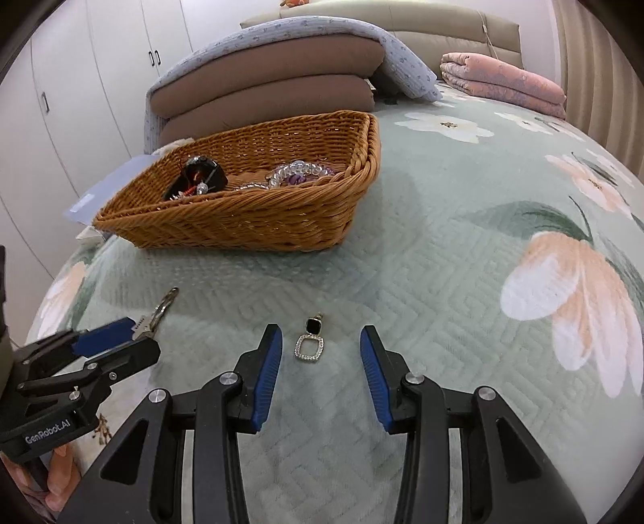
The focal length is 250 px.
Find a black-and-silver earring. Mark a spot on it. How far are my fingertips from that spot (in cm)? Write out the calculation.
Where the fingertips would meet: at (322, 337), depth: about 12.9 cm
Black-and-silver earring: at (310, 341), depth: about 13.1 cm
Forward = object depth - fingertip depth = 13.1 - 12.9 = 0.2 cm
Right of the fingertips: about -0.7 cm
Down from the fingertips: about 0.3 cm
Straight-line distance = sqrt(forward^2 + right^2 + down^2) = sqrt(0.2^2 + (-0.7)^2 + 0.3^2) = 0.8 cm
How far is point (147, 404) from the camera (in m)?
0.057
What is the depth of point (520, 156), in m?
0.259
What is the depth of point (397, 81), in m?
0.479
